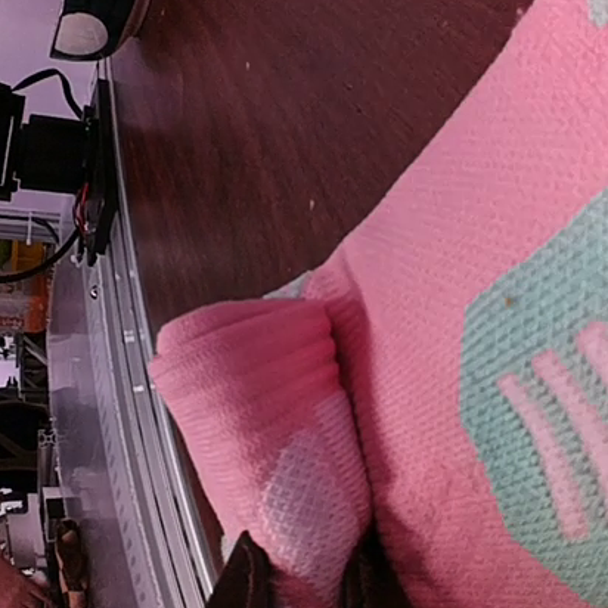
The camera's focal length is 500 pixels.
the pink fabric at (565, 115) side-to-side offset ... right 3.2 cm
